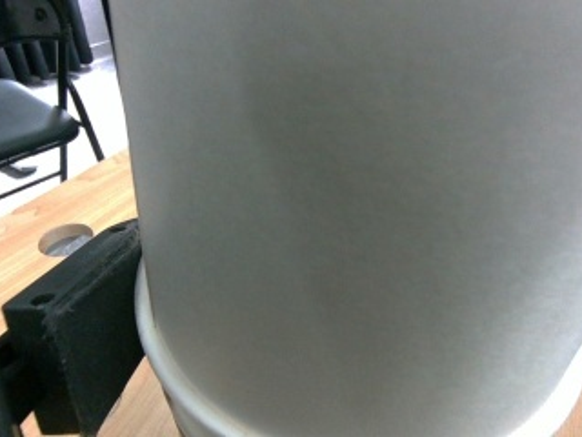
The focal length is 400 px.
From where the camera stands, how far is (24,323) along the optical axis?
0.217 feet

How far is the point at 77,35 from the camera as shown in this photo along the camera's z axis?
216.0 centimetres

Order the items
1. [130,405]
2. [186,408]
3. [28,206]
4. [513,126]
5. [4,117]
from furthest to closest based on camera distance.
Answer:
[4,117] → [28,206] → [130,405] → [186,408] → [513,126]

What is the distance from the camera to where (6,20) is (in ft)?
2.52

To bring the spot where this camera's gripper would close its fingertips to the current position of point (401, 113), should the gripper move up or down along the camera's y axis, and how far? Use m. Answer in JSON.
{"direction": "up", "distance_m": 0.017}

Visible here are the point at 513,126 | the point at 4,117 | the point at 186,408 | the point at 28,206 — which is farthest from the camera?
the point at 4,117

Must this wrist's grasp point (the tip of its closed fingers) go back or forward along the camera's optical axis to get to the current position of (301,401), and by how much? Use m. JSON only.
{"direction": "back", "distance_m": 0.055}

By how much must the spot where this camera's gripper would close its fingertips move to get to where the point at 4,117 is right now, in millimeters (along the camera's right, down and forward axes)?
(-670, -239, 825)

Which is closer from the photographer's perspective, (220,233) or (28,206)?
(220,233)

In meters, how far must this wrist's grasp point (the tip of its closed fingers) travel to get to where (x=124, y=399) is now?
0.26

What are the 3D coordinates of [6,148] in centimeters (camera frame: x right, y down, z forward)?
(-60.2, -14.9, 87.0)

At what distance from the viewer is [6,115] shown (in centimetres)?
94.8

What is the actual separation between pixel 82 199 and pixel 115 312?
17.54 inches

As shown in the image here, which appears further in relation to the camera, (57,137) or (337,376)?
(57,137)

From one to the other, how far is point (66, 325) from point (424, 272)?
5.9cm

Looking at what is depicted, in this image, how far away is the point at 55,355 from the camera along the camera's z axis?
67mm

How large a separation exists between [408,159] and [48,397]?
7.1 centimetres

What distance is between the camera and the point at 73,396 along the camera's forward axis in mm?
70

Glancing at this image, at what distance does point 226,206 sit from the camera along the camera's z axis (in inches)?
1.89

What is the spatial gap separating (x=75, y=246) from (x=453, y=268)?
44.0cm

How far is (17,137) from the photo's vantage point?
0.89 metres

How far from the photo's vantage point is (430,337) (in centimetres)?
4.8

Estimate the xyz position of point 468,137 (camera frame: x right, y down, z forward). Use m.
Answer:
(0.017, -0.008, 0.037)

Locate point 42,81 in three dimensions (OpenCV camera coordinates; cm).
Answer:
(-127.0, -70.5, 209.2)

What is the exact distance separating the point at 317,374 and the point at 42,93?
2366 mm

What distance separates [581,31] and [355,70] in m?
0.02
